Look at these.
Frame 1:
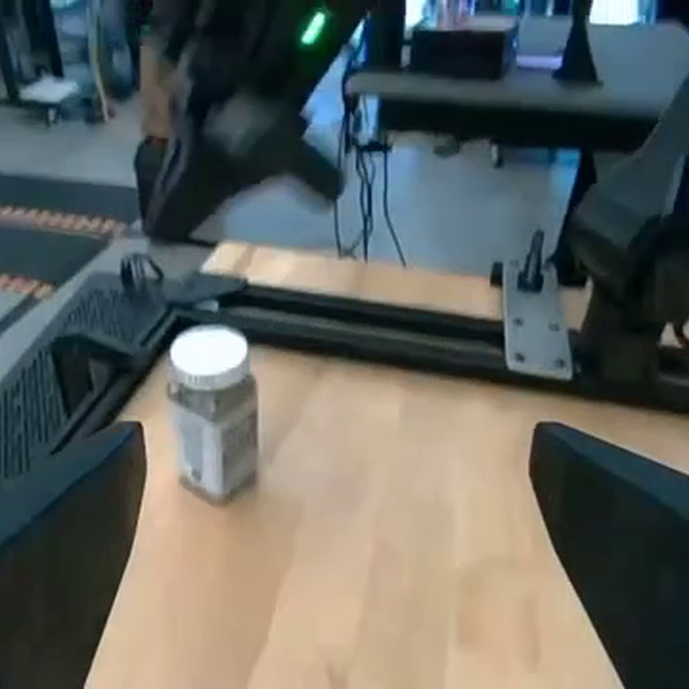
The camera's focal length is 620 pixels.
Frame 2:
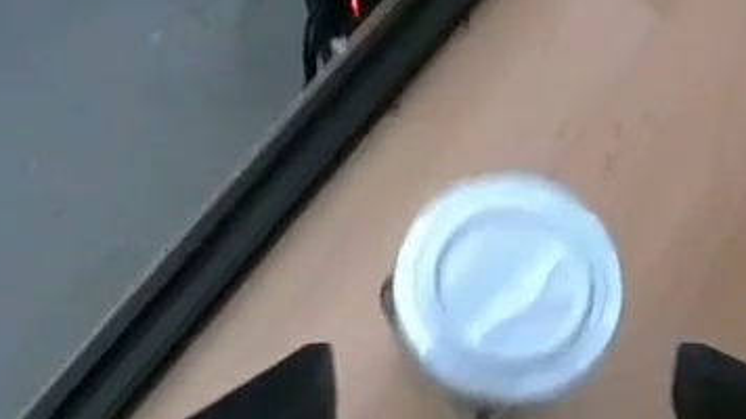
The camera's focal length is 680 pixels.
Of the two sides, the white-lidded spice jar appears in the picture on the right.
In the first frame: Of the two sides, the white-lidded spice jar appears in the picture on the left.
